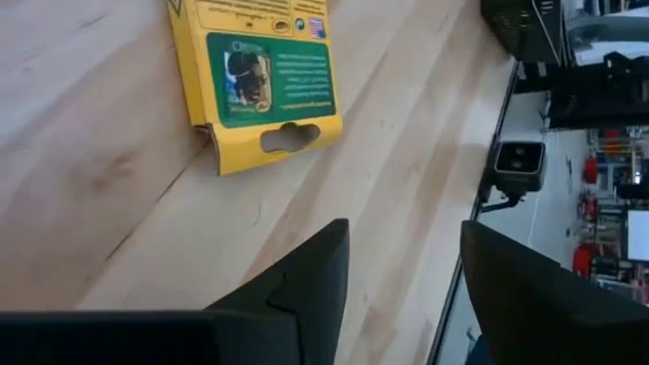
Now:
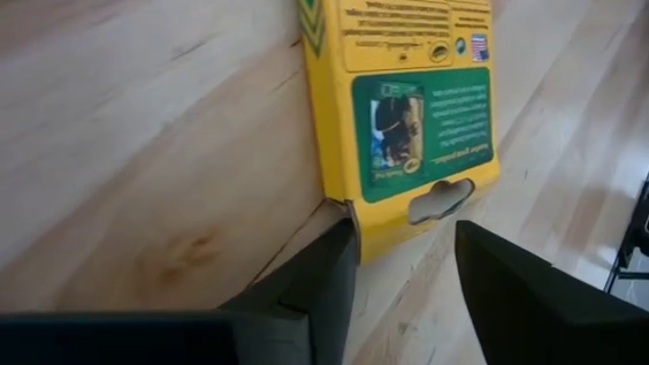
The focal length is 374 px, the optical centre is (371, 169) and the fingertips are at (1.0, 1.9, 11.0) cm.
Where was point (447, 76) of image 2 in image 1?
[289, 44]
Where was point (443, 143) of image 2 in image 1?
[290, 94]
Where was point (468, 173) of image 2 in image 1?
[314, 120]
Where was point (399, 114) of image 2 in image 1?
[249, 66]
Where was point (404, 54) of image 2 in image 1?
[250, 22]
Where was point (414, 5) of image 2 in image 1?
out of view
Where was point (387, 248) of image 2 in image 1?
[247, 166]
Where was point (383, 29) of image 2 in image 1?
[231, 1]
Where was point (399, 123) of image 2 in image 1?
[250, 72]
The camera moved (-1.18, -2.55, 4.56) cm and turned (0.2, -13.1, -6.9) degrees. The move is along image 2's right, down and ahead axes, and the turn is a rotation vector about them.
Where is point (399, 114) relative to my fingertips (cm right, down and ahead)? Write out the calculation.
Match in image 1: (249, 66)
Lens distortion: small
Without the rotation = (249, 66) rotated by (-0.2, 13.1, 6.9) degrees = (351, 63)
Disparity in y = 63 - 114 = -51 px
Pixels from centre = 63 - 169 = -106 px
Depth = (focal length * move down - pixels from centre * move ahead) / disparity = (374 * (-2.55) - (-106) * 4.56) / (-51) = (-953.7 - (-483.36)) / (-51) = -470.34 / (-51) = 9.2 cm
Right of the camera = (x - centre x) * depth / focal length = (399 - 371) * 9.2 / 374 = 0.7 cm
Down from the camera = (y - centre y) * depth / focal length = (114 - 169) * 9.2 / 374 = -1.4 cm
From the fingertips = (right, down, depth) - fingertips = (0.7, -1.4, 9.2) - (1.0, 1.9, 11.0) = (-0.3, -3.3, -1.8) cm
Between the fingers? no
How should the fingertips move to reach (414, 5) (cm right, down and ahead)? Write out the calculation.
Match in image 1: out of view, so can't triangulate
Depth ~ 9.7 cm
Right of the camera = (x - centre x) * depth / focal length = (414 - 371) * 9.7 / 374 = 1.1 cm
Down from the camera = (y - centre y) * depth / focal length = (5 - 169) * 9.7 / 374 = -4.3 cm
From the fingertips = (right, down, depth) - fingertips = (1.1, -4.3, 9.7) - (1.0, 1.9, 11.0) = (0.1, -6.2, -1.3) cm
Between the fingers? no
